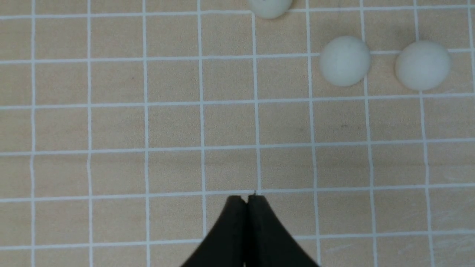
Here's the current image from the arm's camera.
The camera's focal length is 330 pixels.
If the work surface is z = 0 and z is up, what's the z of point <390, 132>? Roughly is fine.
It's 0 inches up.
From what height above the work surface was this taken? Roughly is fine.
The camera is at 11 inches.
